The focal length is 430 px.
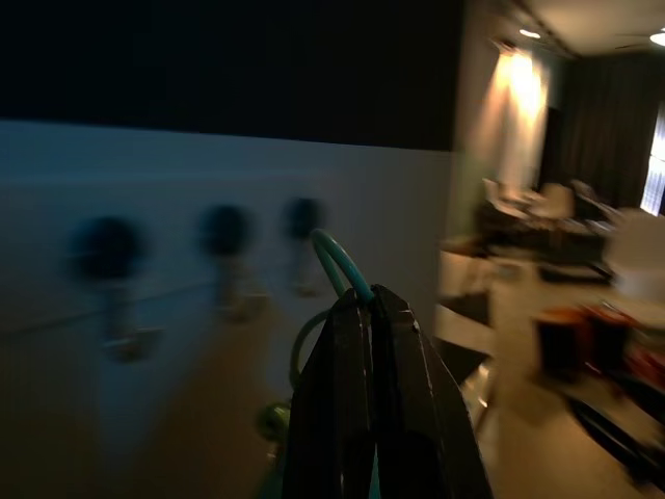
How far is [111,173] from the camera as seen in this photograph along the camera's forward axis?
0.133 m

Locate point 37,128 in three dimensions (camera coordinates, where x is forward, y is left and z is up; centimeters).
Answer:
(11.9, 8.4, 3.4)

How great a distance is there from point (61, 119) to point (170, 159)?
0.111 feet

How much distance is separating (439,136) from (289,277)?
0.162 metres

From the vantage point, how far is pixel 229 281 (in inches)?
6.78

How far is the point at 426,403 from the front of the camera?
0.231 feet

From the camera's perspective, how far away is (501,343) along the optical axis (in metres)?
0.771

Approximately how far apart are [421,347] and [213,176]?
0.111m

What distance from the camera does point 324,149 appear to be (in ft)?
0.675

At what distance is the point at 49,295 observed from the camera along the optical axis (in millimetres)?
124

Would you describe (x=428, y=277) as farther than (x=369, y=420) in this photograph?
Yes

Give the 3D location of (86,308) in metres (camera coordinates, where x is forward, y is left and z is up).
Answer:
(0.132, 0.078, -0.019)

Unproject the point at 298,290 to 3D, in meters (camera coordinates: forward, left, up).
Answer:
(0.204, 0.018, -0.020)

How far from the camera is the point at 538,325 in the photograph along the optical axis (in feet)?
2.141

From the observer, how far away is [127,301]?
0.141 m

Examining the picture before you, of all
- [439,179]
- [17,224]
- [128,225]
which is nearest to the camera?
[17,224]

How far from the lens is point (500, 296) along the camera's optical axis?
0.973 meters

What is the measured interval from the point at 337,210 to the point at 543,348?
1.871ft

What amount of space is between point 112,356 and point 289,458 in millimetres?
100

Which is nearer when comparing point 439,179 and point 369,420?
point 369,420

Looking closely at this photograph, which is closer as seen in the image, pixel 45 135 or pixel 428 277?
pixel 45 135

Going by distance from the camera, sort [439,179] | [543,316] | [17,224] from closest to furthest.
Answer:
1. [17,224]
2. [439,179]
3. [543,316]

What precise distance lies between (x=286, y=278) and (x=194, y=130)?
7.7 centimetres
